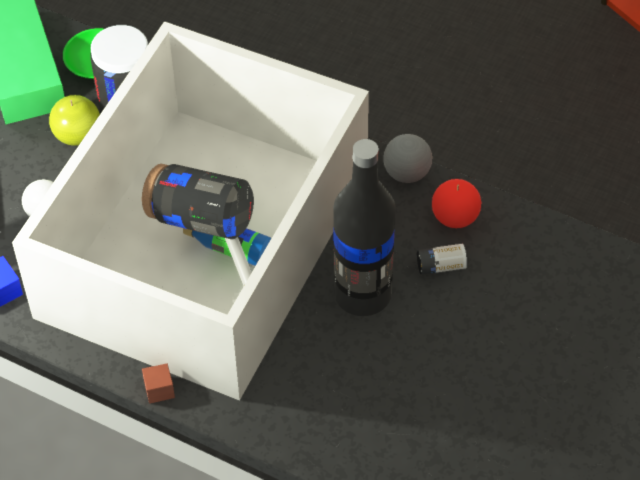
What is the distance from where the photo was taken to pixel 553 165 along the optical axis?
3.14m

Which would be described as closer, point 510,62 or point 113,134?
point 113,134

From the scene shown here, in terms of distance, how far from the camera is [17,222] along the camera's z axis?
2321 mm

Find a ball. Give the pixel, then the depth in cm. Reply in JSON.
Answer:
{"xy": [407, 158], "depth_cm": 230.3}

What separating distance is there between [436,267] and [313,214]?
0.19 m

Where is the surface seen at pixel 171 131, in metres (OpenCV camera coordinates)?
(-0.209, -0.153, 2.407)

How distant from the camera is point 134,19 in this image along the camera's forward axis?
3.36 meters

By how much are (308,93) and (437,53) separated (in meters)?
1.07

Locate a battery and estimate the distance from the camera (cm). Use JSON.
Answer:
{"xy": [441, 259], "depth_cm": 224.2}

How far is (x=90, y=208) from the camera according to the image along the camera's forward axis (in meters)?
2.25

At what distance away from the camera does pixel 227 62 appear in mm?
2288

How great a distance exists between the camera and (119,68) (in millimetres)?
2306

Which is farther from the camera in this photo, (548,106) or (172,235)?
(548,106)

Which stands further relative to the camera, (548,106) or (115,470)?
(548,106)

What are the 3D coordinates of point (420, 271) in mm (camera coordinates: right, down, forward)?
(132, 41, 2254)

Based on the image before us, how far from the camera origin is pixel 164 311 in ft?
6.76

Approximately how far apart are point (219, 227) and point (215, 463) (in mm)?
513

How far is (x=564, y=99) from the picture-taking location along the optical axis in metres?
3.23

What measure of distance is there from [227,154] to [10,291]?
1.196 feet
